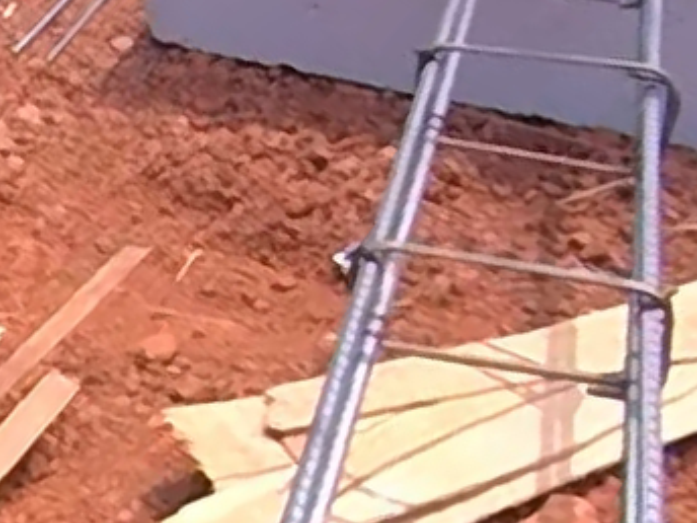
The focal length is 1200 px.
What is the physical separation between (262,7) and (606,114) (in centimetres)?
33.4

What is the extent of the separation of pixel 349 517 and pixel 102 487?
0.143 meters

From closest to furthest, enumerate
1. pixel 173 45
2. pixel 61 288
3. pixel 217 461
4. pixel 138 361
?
pixel 217 461
pixel 138 361
pixel 61 288
pixel 173 45

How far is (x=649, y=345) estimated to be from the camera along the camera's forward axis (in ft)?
1.806

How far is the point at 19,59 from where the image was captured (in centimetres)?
115.0

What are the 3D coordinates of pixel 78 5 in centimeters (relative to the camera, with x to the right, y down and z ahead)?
(-28.4, -26.8, 122.2)

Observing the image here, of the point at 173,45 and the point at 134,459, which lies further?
the point at 173,45

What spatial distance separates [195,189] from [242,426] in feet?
1.341

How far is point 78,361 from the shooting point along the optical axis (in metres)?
0.742

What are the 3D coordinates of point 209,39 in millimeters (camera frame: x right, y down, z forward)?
(-137, -220, 1168)

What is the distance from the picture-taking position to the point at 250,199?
1003 millimetres

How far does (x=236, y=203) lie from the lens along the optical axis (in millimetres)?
1006

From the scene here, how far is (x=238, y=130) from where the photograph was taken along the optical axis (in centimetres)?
110.1

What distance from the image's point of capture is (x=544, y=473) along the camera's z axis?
0.698 m

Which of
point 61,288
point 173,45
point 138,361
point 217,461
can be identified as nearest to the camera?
point 217,461

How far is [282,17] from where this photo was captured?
1.122 meters

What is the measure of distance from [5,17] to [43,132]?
193mm

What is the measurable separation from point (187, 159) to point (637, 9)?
40.3 centimetres

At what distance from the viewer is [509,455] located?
698 mm

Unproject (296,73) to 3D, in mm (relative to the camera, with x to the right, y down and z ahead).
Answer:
(-50, -183, 1161)

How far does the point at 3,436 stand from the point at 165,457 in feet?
0.299

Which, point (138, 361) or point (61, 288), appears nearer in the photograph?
point (138, 361)

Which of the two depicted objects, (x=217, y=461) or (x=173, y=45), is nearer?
(x=217, y=461)
